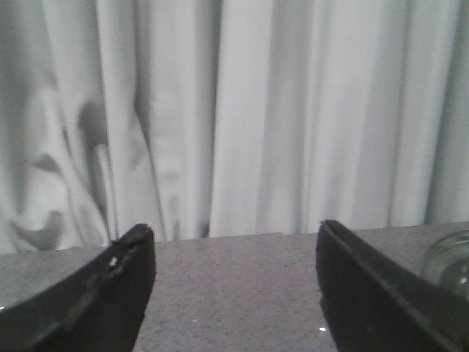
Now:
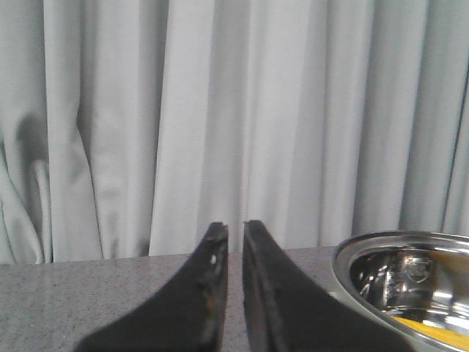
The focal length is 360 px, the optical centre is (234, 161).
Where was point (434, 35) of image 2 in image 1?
out of view
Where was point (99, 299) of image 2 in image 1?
[165, 287]
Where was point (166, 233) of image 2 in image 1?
[226, 216]
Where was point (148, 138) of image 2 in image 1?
[205, 121]
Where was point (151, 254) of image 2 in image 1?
[211, 236]
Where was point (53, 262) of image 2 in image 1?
hidden
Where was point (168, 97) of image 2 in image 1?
[225, 76]
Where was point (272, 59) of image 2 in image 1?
[340, 26]
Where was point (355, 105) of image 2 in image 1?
[437, 74]
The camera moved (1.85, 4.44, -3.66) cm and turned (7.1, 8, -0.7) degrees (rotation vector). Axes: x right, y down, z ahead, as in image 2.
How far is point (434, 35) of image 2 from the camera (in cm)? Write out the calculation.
Match in image 1: out of view, so can't triangulate
Depth ~ 73.6 cm
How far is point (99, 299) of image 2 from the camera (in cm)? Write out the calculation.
Match in image 1: (165, 287)
Lens distortion: small
With the camera's turn undone = (165, 287) rotated by (-7.1, -8, 0.7) degrees = (104, 345)
Parallax in y = 345 - 299 = 46 px
Pixels from centre = 345 - 161 = 184 px
Depth = (focal length * move down - pixels from centre * move ahead) / parallax = (360 * 4.44 - 184 * (-3.66)) / 46 = (1598.4 - (-673.44)) / 46 = 2271.84 / 46 = 49.4 cm
